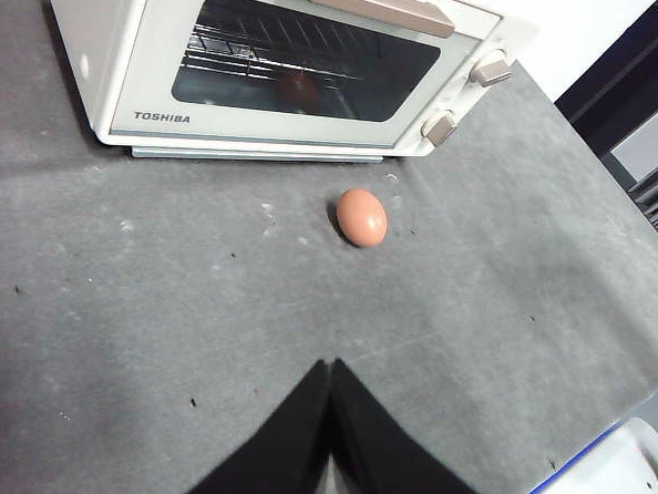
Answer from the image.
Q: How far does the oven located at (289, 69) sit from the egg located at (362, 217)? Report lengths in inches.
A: 5.7 inches
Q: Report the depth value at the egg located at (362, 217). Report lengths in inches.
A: 18.1 inches
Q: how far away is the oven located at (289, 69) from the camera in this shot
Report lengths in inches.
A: 15.0 inches
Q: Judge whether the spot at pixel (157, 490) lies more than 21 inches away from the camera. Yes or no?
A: no
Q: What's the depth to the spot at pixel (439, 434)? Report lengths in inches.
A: 15.6 inches
